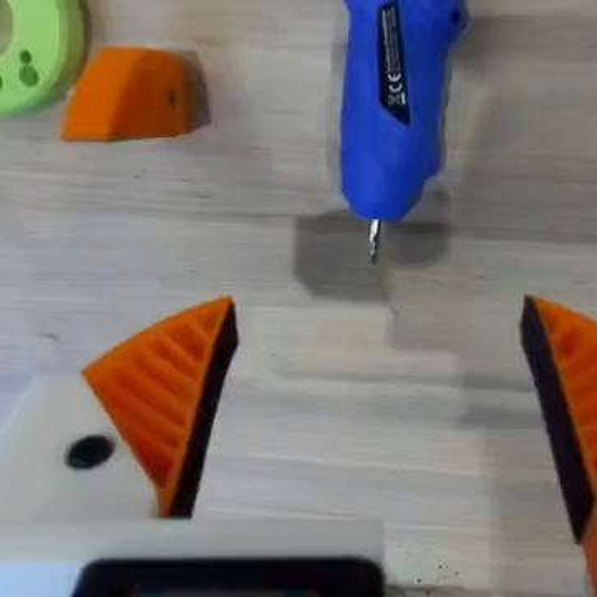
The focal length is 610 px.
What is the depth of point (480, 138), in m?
0.312
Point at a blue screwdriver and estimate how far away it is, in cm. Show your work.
Location: (403, 30)
Opposite edges: (342, 129), (440, 132)
Size in the image = √((440 - 342)² + (132 - 129)²) = 98 px
True size ≈ 4.5 cm
Distance from the camera = focal length × true size / size in the image = 610 × 4.5 / 98 = 28.0 cm
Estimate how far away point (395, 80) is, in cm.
26.5
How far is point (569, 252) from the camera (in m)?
0.326
